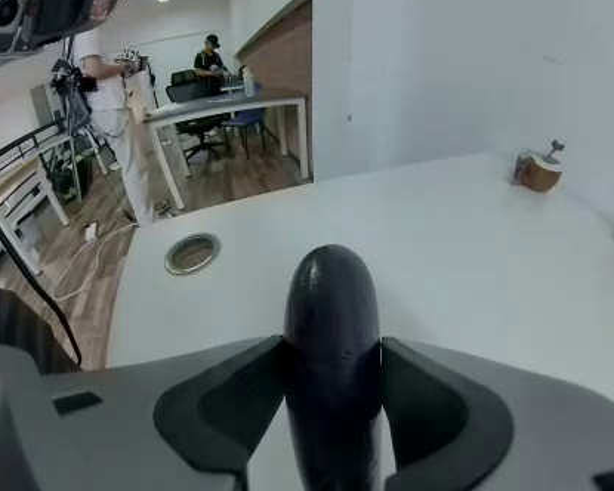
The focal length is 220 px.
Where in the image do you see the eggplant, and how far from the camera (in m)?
[333,311], 0.103 m

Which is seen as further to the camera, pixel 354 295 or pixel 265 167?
pixel 265 167

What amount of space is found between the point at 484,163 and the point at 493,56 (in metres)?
0.32

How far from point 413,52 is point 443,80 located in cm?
18.1

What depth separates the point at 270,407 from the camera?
98 mm

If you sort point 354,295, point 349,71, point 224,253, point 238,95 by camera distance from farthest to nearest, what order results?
point 238,95 → point 349,71 → point 224,253 → point 354,295

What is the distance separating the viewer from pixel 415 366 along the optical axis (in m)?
0.08

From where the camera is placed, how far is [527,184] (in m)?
0.33

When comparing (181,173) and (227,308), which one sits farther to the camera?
(181,173)

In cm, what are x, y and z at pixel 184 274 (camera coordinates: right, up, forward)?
(-13.2, -3.2, 23.0)

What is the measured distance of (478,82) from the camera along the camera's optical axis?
16.75 inches

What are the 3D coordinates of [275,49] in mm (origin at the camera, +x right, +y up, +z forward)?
(-406, 2164, 1976)

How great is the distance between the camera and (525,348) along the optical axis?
13.8cm

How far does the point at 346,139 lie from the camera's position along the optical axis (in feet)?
2.91

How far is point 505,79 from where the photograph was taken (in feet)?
1.16

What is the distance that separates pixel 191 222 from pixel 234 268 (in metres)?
0.12

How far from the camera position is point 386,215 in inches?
11.31

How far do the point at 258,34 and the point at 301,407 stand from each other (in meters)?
3.51
